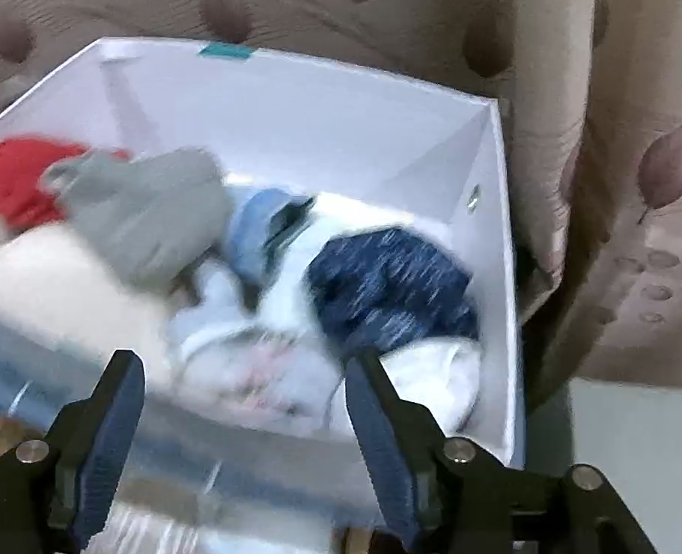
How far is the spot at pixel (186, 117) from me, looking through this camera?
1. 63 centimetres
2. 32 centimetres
2
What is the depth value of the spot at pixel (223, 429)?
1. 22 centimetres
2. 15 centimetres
2
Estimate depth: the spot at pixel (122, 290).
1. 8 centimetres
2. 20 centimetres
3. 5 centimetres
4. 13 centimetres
2
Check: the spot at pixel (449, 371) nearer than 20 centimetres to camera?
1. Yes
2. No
1
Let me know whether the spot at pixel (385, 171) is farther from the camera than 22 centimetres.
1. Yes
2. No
1
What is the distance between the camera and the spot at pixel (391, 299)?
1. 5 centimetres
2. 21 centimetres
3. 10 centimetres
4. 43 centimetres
2
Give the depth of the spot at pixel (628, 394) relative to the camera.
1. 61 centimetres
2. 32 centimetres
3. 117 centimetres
2
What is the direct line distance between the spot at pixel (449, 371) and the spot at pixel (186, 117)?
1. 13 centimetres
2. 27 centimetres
2
